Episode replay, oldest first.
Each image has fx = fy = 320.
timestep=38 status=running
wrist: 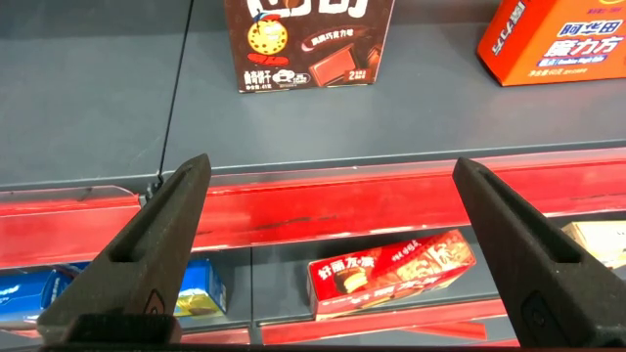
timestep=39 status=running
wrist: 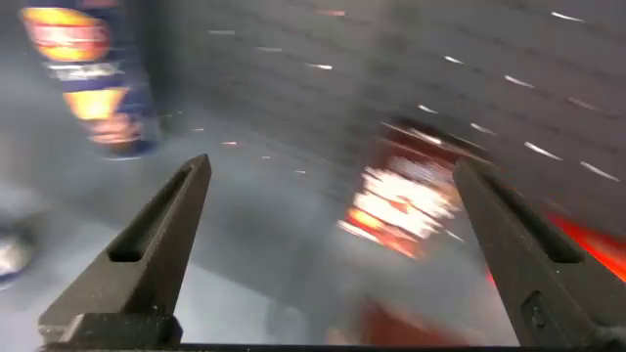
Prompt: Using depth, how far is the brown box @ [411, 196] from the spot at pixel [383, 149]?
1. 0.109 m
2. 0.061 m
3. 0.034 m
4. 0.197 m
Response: 2. 0.061 m

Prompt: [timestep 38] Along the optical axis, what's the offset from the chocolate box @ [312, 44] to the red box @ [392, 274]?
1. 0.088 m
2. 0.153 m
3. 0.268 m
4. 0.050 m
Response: 3. 0.268 m

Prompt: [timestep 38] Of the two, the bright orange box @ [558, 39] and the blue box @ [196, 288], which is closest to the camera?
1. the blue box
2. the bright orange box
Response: 2. the bright orange box

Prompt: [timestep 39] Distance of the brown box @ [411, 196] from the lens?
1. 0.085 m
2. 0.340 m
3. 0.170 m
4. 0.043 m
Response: 2. 0.340 m

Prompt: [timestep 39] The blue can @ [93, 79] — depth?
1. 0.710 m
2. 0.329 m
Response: 2. 0.329 m

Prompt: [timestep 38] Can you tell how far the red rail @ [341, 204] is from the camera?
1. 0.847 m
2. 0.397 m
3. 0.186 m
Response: 3. 0.186 m

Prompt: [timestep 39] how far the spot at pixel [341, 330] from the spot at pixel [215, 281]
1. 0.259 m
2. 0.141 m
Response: 2. 0.141 m

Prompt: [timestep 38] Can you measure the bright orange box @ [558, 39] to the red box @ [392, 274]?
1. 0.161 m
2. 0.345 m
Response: 2. 0.345 m

